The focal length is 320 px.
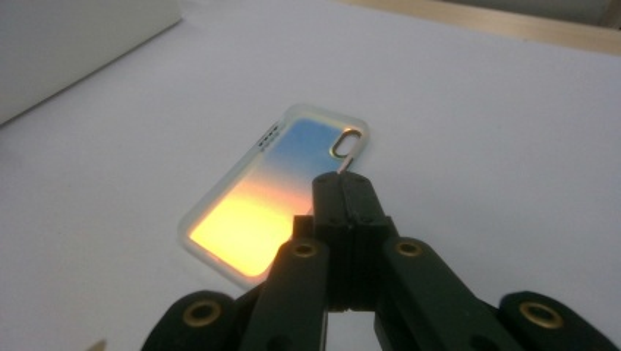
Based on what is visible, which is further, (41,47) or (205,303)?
(41,47)

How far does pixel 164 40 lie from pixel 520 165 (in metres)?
0.420

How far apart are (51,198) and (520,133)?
0.379 m

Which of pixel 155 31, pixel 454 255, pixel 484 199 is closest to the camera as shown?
pixel 454 255

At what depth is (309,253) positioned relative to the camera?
73 mm

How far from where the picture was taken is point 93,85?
1.146 feet

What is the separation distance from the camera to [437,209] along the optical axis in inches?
8.57

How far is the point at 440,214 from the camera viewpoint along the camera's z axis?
0.215m

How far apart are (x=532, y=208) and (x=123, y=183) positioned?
30.2cm

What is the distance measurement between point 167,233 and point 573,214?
10.74 inches

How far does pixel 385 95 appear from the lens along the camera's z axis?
11.94 inches

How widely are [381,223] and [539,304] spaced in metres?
0.036

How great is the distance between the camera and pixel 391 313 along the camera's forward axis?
71mm

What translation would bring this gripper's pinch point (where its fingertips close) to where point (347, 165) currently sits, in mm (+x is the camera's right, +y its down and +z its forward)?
(21, -14, 137)

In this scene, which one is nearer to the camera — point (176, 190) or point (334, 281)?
point (334, 281)

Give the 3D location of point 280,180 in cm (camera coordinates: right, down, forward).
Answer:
(-2.3, 0.4, 24.5)

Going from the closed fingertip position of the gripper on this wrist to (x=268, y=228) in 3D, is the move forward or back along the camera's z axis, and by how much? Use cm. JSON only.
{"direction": "forward", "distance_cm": 10.4}

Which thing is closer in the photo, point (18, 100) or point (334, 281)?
point (334, 281)

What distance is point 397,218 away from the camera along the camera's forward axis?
216 millimetres

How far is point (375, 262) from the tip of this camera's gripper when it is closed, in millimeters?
35

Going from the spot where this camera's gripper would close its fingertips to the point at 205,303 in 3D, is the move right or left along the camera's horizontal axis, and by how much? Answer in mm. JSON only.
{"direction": "left", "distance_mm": 29}

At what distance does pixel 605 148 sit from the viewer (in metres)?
0.242

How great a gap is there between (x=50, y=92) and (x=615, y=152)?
1.666 ft

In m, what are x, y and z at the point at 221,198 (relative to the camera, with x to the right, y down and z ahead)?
(-0.066, 0.017, 0.237)

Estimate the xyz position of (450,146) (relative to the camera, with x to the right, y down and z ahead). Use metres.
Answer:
(0.113, -0.023, 0.255)

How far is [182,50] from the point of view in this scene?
1.270 ft

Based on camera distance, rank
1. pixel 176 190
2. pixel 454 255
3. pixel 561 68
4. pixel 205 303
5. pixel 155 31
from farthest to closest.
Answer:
pixel 155 31, pixel 561 68, pixel 176 190, pixel 454 255, pixel 205 303
